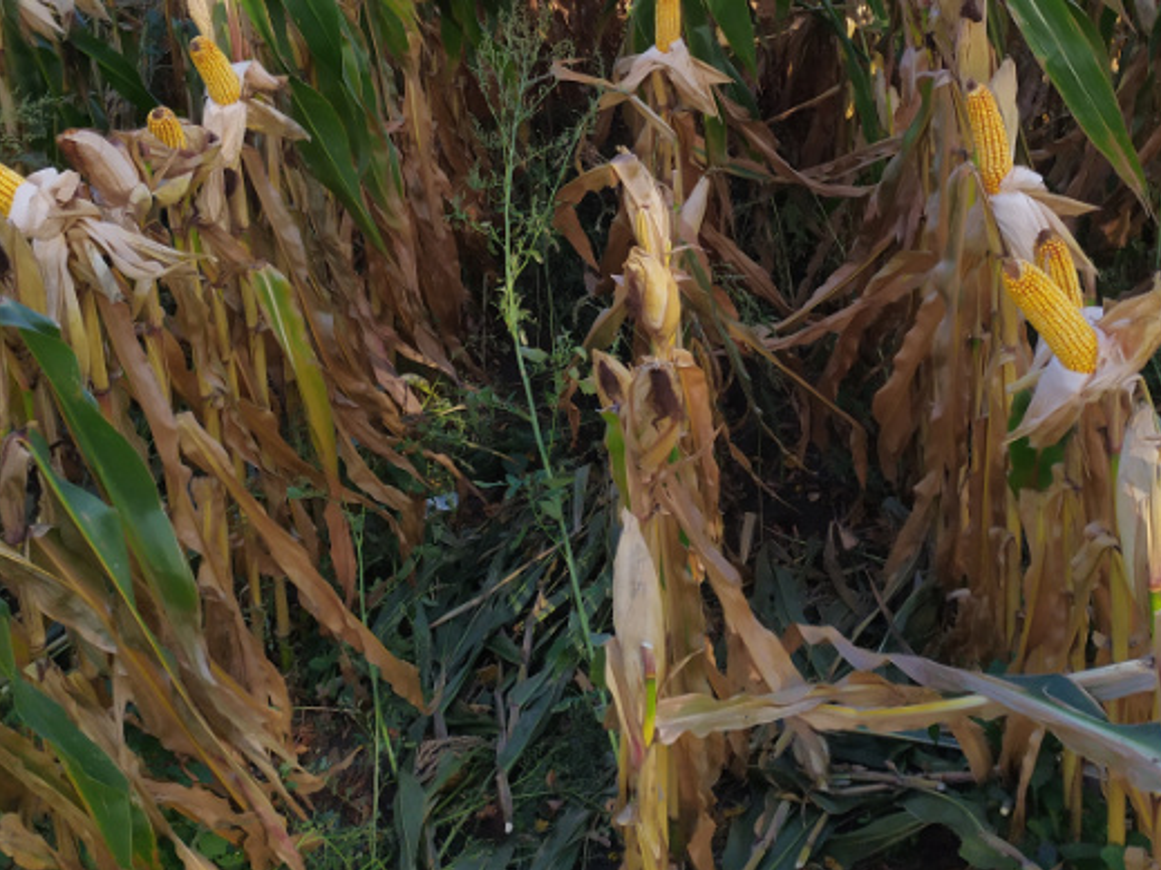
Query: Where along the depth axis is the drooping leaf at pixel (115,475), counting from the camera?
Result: Roughly 1.689 m
